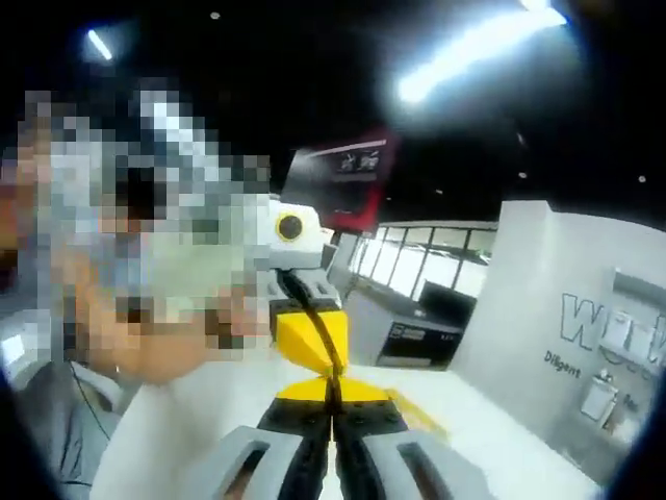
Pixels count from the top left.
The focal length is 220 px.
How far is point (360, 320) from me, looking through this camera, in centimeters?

268.3 cm

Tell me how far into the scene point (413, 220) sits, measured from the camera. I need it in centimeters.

459.9 cm

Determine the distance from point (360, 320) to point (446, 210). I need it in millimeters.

2507 mm

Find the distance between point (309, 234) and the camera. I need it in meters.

0.204 m

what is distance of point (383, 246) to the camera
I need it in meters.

5.217 m

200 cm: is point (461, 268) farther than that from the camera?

yes

